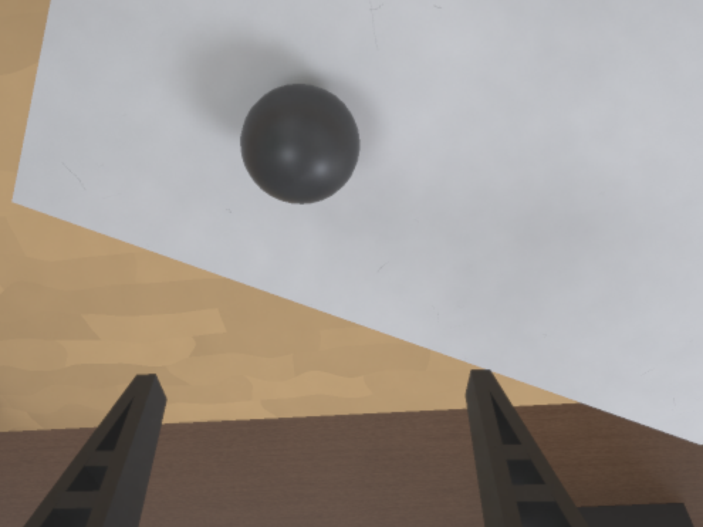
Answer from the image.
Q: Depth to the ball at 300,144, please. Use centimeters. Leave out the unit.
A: 18
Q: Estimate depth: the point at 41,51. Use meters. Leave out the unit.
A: 0.20
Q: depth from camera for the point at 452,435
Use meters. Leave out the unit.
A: 1.62
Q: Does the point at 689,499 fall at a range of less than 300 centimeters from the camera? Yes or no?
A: yes
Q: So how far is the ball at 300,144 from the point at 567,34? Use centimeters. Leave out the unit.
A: 10
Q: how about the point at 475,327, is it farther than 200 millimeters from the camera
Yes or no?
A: yes
